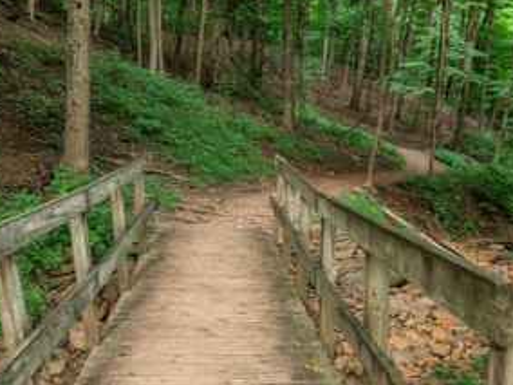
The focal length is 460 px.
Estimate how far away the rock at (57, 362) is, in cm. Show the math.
Edges: (64, 349), (50, 376)
True size ≈ 28.8 cm
Size in pixels = √((64 - 50)² + (376 - 349)²) = 30 px
Depth = focal length × true size / size in pixels = 460 × 28.8 / 30 = 441.6 cm
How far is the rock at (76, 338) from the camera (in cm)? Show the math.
Edges: (78, 321), (80, 351)
True size ≈ 31.1 cm
Size in pixels = √((80 - 78)² + (351 - 321)²) = 30 px
Depth = focal length × true size / size in pixels = 460 × 31.1 / 30 = 476.9 cm
